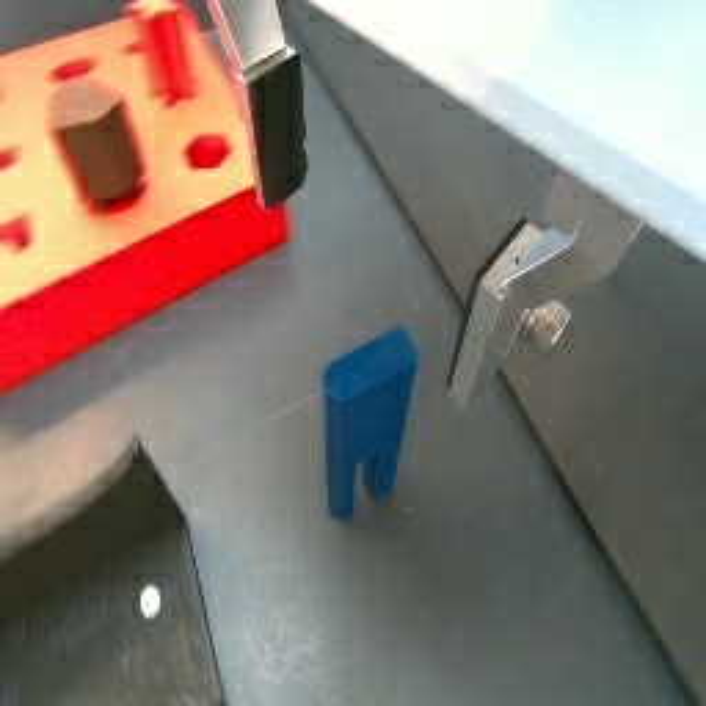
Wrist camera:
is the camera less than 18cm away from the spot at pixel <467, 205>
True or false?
False.

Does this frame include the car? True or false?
False.

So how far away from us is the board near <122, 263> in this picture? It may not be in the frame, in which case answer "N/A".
About 27.4cm.

